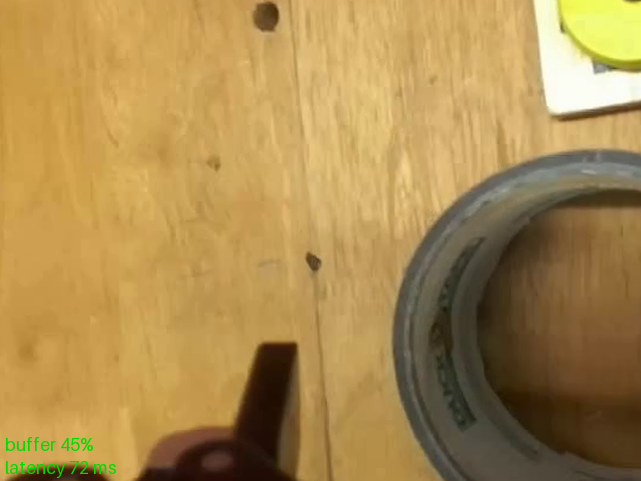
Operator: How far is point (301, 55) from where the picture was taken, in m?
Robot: Approx. 0.270 metres
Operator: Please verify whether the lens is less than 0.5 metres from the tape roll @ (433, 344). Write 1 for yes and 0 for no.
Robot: 1
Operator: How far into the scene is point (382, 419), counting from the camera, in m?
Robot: Approx. 0.261 metres
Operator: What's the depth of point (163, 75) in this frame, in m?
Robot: Approx. 0.293 metres
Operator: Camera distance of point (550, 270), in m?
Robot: Approx. 0.237 metres
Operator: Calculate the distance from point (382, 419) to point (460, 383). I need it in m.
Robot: Approx. 0.044 metres
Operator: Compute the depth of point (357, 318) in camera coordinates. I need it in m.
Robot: Approx. 0.264 metres
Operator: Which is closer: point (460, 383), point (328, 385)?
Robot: Point (460, 383)
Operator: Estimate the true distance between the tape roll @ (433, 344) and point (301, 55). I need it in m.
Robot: Approx. 0.106 metres
